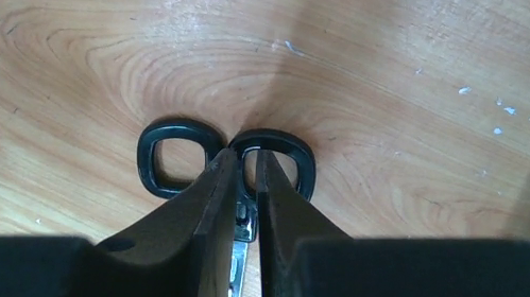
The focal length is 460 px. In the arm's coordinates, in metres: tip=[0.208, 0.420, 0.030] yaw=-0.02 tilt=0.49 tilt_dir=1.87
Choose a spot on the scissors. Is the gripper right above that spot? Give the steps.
Scissors: pixel (188, 129)
Spot straight below the gripper: (249, 152)
Error right in the picture ≈ -0.021 m
Error up in the picture ≈ 0.006 m
Picture right, in the arm's axes = (cos(yaw), sin(yaw)) = (cos(-0.02), sin(-0.02)) = (1.000, -0.020)
Picture up, in the arm's axes = (-sin(yaw), cos(yaw)) = (0.020, 1.000)
Move = error right * picture right + error up * picture up = -0.021 * (1.000, -0.020) + 0.006 * (0.020, 1.000) = (-0.021, 0.006) m
Target = tip + move = (0.208, 0.420) + (-0.021, 0.006) = (0.187, 0.426) m
Length of the move = sqrt((-0.021)^2 + 0.006^2) = 0.022 m
Lined up (within 0.02 m)? 0.022 >= 0.02, so no
